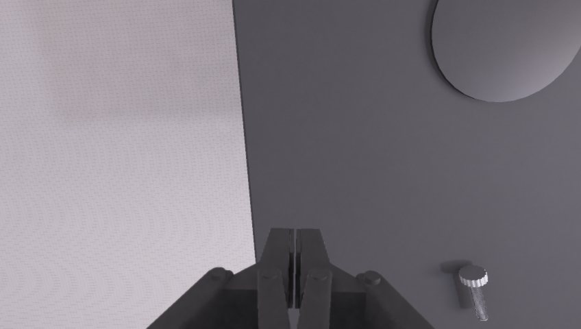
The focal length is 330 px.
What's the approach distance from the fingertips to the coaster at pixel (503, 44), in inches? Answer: 4.7 in.
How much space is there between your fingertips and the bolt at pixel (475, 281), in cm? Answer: 18.5 cm.
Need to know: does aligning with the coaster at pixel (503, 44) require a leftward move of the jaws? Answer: Nope.
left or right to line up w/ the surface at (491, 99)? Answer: Right.
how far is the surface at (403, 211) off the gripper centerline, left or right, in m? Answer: Right by 0.082 m.
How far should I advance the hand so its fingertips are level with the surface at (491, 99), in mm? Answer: 117 mm.
